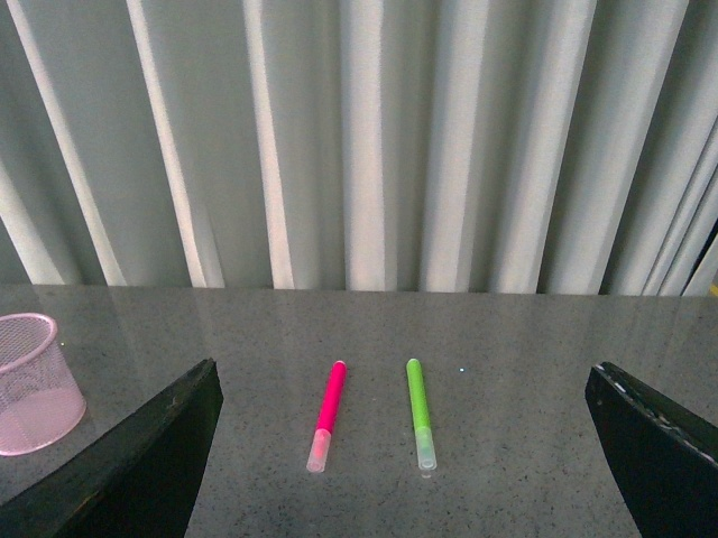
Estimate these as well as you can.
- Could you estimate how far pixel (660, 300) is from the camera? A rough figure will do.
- 637 millimetres.
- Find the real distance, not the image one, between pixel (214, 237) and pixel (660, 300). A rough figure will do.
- 649 millimetres.
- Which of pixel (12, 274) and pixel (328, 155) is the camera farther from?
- Pixel (12, 274).
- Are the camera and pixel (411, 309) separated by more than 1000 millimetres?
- No.
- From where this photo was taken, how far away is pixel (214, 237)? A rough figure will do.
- 648 millimetres.
